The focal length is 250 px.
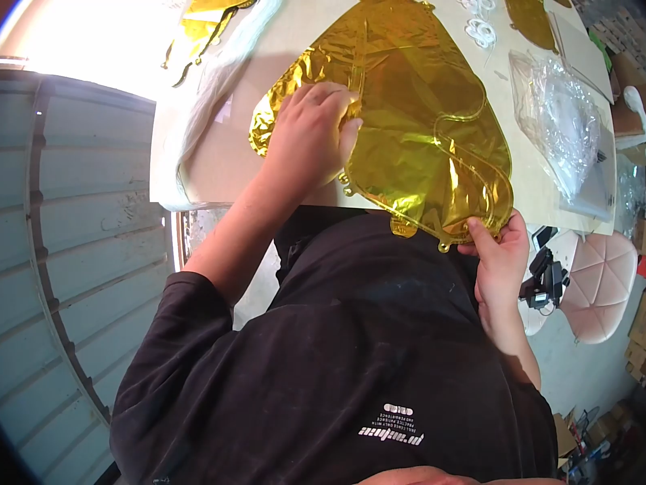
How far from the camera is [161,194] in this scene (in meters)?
0.386

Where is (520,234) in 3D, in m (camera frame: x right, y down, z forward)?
(0.255, -0.008, 0.247)

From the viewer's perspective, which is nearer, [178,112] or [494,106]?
[494,106]

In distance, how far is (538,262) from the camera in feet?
1.974

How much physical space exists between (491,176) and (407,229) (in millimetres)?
146

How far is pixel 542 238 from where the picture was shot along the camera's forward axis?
0.815m

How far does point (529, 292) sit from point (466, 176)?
0.649m

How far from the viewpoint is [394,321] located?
10.02 inches

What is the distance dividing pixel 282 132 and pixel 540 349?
186.3cm

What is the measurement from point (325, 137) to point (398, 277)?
18.4 cm

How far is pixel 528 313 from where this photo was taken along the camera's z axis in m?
0.630

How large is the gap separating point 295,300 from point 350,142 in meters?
0.216

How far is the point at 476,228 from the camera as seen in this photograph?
0.278m

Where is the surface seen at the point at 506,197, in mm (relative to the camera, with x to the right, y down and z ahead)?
(249, -59, 266)

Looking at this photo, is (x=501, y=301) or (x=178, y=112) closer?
(x=501, y=301)

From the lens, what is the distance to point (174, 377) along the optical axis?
0.164 meters

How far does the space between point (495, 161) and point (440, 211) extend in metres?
0.121

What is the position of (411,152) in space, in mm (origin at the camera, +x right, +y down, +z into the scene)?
(122, -123, 312)

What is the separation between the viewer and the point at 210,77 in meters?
0.312

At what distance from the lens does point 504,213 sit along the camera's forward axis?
0.884 ft
